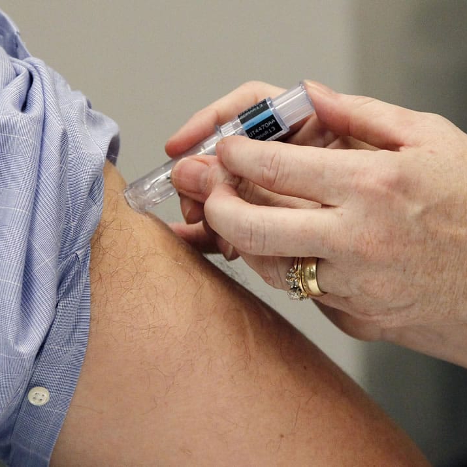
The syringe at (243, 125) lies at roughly 422 mm from the camera.
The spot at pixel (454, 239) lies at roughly 384 mm from the camera.
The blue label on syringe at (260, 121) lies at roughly 418 mm from the camera.
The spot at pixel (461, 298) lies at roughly 397 mm from the camera.
